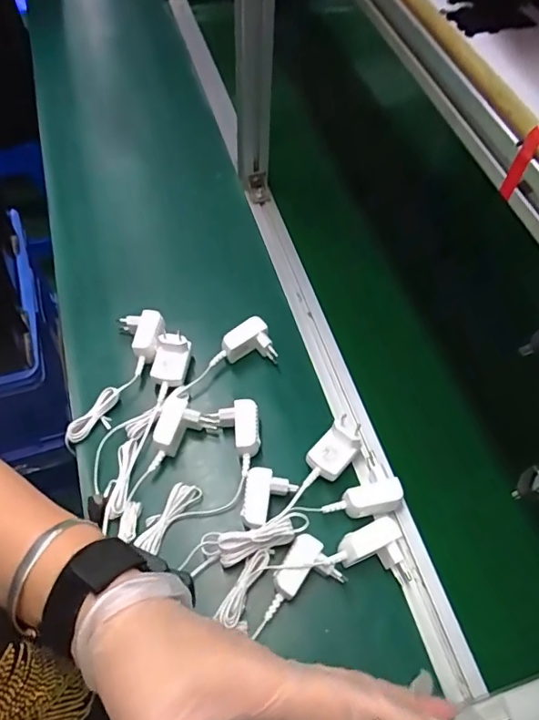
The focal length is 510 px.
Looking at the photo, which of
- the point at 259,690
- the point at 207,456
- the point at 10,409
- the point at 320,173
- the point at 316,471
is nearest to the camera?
the point at 259,690

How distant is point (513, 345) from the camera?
90.0cm

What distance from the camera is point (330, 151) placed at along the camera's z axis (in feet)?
3.599

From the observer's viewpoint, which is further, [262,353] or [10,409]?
[10,409]

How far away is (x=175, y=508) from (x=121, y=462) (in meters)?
0.083

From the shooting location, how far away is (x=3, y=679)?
22.2 cm

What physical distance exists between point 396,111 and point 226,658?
43.11 inches

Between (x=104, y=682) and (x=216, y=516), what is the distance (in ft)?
1.153

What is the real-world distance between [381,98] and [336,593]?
0.944 meters

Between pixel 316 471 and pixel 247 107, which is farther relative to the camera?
pixel 247 107

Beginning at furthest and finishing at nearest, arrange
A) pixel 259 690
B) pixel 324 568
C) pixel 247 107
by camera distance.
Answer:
1. pixel 247 107
2. pixel 324 568
3. pixel 259 690

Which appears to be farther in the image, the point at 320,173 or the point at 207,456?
the point at 320,173

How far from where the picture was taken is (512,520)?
899mm

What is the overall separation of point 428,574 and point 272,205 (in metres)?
0.581

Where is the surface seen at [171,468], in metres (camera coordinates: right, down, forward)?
(-0.115, 0.127, 0.592)

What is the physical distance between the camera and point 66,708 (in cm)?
25.9

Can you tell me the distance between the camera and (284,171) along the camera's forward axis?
3.642ft

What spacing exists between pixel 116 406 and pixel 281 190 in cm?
70.9

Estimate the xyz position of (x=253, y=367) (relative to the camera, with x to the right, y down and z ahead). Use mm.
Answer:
(-21, 10, 654)

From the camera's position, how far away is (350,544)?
0.498m

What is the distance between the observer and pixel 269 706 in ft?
0.700

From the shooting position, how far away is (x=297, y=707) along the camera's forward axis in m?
0.215

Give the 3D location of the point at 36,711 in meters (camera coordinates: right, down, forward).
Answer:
(-0.110, 0.166, 0.239)
